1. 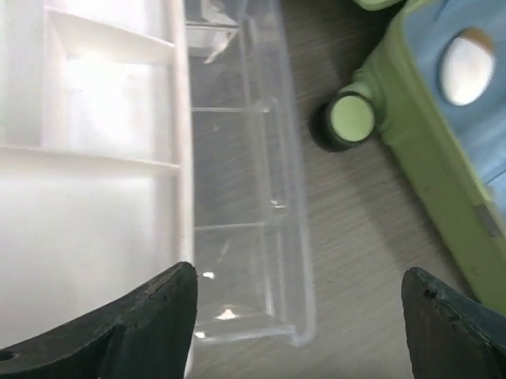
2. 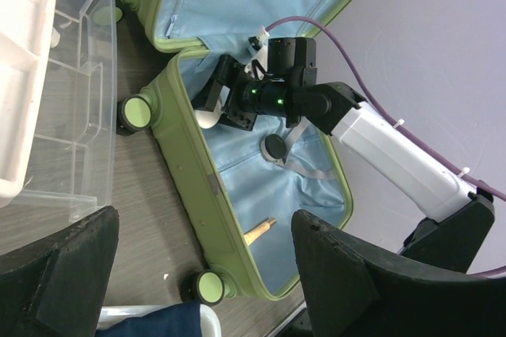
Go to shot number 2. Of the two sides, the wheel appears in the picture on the left.
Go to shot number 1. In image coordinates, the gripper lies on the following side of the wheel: left.
